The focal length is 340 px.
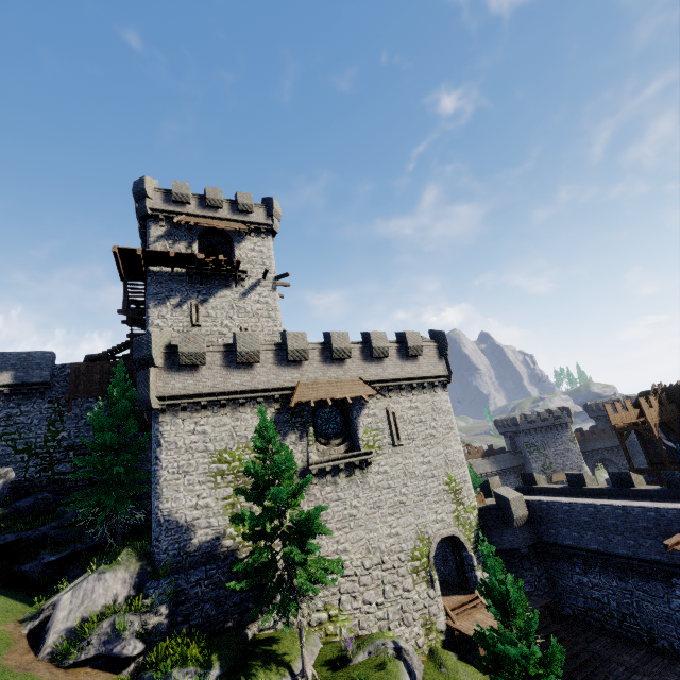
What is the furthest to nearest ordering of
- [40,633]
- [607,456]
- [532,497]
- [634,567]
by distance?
1. [607,456]
2. [532,497]
3. [634,567]
4. [40,633]

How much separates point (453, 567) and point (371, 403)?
12475mm

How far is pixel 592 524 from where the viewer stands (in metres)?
19.9

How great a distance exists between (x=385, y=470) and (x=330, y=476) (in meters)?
3.81

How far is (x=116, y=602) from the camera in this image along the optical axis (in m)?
14.3

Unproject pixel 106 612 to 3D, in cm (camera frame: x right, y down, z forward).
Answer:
(-940, 1099, 1371)

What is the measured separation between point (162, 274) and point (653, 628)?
120 ft

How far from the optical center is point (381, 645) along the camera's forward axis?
14.1 metres

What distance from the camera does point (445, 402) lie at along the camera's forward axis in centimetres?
2534

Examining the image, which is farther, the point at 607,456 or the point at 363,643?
the point at 607,456

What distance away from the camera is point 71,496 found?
840 inches

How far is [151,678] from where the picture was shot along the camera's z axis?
12.1 metres

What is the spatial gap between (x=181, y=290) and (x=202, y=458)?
13.7 metres

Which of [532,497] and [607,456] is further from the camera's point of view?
[607,456]

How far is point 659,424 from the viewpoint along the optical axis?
34.4 meters

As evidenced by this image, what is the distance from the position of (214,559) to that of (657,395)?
150ft

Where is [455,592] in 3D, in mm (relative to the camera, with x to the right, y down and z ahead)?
(7375, 16143, 21750)

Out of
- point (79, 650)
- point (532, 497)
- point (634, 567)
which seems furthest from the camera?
point (532, 497)

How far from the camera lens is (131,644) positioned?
13.0m

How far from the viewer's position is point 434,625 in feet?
62.2

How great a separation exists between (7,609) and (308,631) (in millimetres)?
13820

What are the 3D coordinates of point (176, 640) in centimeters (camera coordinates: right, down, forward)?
(-679, 1249, 1415)

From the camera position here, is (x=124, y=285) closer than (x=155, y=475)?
No
